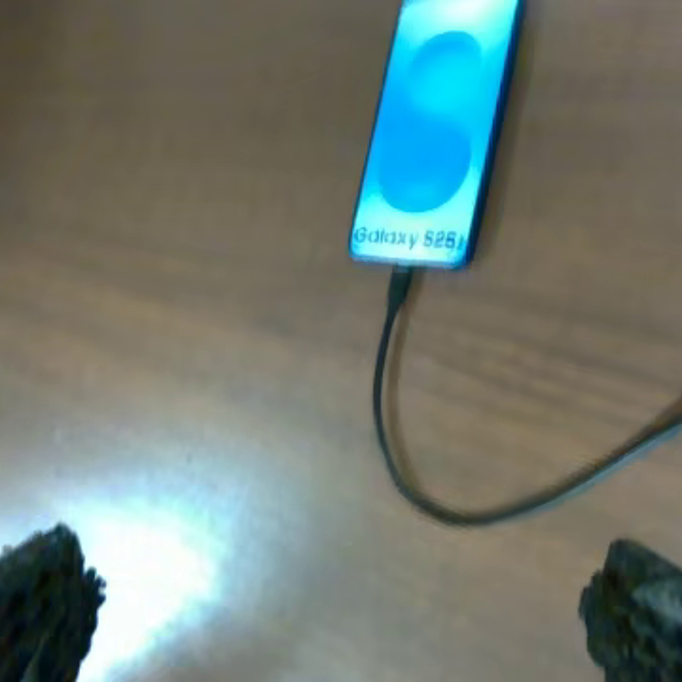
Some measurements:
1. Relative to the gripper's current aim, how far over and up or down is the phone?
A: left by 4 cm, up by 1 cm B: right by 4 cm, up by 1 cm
B
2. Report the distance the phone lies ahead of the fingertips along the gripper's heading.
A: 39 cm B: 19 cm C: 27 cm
C
